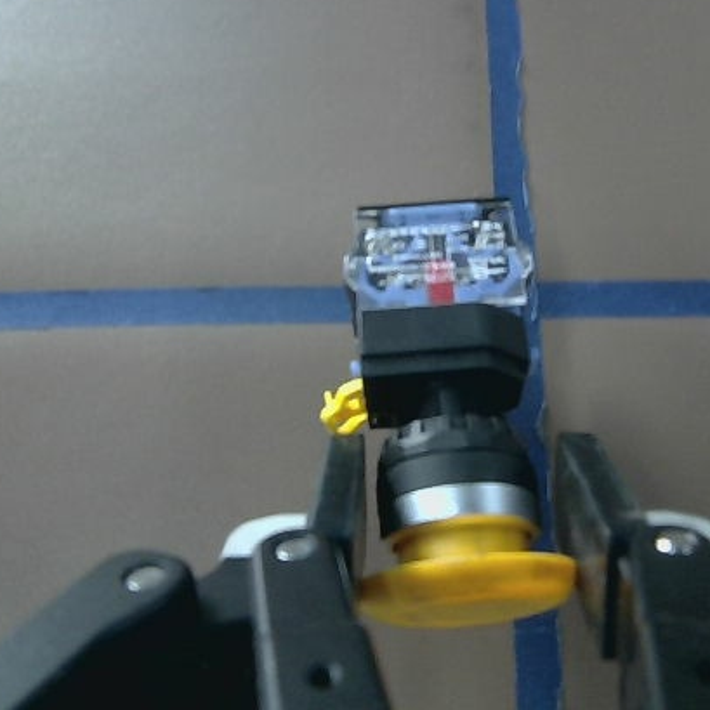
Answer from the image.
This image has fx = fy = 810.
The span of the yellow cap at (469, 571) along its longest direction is 3.2 cm.
